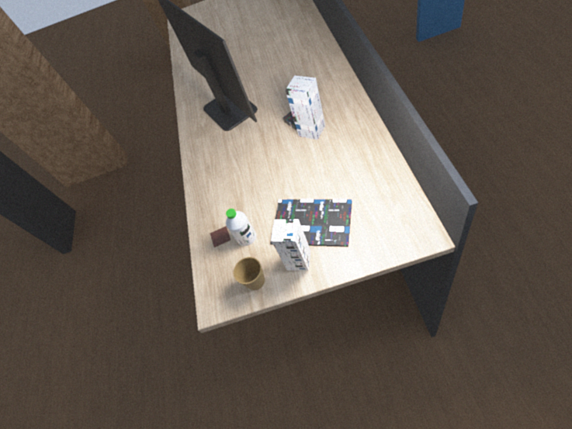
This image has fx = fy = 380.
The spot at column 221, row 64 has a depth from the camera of 4.2ft.
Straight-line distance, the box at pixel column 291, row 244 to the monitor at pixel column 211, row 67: 2.6ft.
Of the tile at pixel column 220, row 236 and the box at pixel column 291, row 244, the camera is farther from the tile.
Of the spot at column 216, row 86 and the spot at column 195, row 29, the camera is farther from the spot at column 216, row 86.
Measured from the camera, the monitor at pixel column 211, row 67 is 4.7ft away.
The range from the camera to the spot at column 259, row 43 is 6.0ft.
